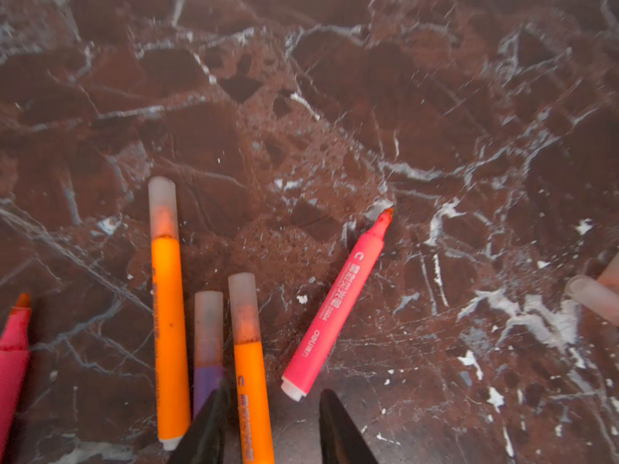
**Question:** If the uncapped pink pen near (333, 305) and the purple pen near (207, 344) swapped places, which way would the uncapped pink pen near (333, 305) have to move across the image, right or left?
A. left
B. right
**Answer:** A

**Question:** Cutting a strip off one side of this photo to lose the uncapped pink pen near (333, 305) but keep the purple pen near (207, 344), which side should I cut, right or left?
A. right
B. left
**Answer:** A

